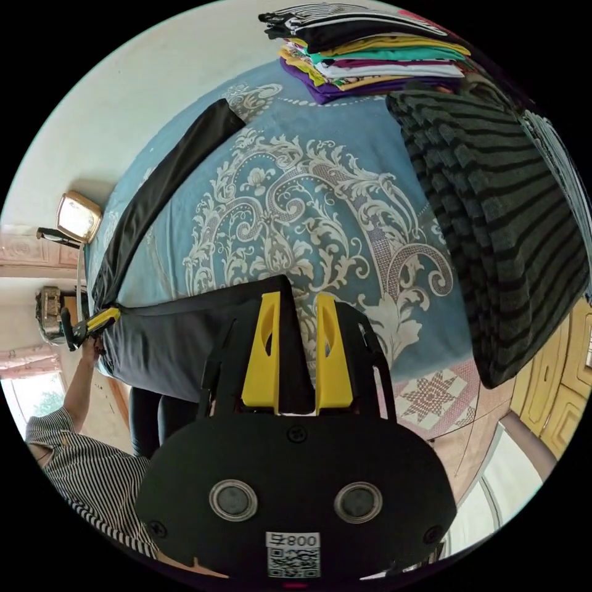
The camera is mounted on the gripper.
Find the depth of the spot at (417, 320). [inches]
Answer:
5.9 inches
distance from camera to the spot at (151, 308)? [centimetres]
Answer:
27.6 centimetres
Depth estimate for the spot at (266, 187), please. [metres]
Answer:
0.202 metres
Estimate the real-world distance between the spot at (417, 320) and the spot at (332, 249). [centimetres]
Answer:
11.7 centimetres
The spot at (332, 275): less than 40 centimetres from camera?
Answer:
Yes
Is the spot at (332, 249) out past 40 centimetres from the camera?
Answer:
No
